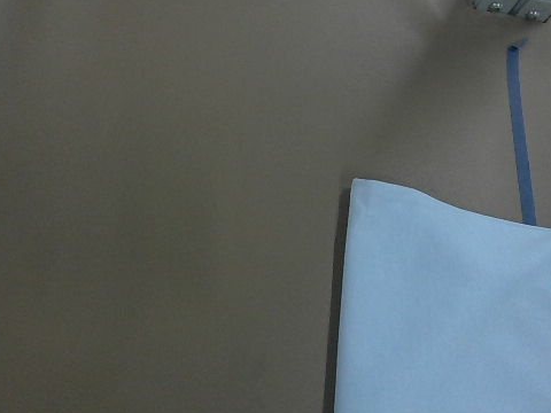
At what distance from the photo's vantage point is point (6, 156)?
313 millimetres

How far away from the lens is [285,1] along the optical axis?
0.39m

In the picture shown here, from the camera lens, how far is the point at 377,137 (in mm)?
361

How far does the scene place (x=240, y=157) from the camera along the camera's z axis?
0.34 m

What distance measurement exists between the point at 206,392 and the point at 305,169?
5.74 inches

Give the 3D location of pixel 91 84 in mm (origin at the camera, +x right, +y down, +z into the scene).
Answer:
(-117, -78, 339)

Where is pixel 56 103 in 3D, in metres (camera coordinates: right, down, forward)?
(-0.135, -0.064, 0.330)

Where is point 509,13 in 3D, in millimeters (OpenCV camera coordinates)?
(187, -155, 418)

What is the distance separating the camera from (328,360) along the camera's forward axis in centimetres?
30.3

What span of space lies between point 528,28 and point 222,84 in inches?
10.10

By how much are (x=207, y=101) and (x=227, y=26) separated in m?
0.06

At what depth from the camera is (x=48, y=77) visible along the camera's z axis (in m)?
0.34

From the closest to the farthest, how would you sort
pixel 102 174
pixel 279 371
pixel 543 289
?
pixel 279 371
pixel 102 174
pixel 543 289

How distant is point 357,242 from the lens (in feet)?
1.08

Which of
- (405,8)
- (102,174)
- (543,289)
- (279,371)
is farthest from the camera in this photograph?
(405,8)

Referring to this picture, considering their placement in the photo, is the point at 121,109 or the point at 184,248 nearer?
the point at 184,248

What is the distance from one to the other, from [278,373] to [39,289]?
0.447ft

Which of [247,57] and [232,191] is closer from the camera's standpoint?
[232,191]

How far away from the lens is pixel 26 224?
30.1 centimetres

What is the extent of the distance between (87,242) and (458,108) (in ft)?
0.87

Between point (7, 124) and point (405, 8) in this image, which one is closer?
point (7, 124)

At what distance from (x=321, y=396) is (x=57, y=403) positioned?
0.14m

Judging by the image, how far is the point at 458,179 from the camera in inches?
14.18
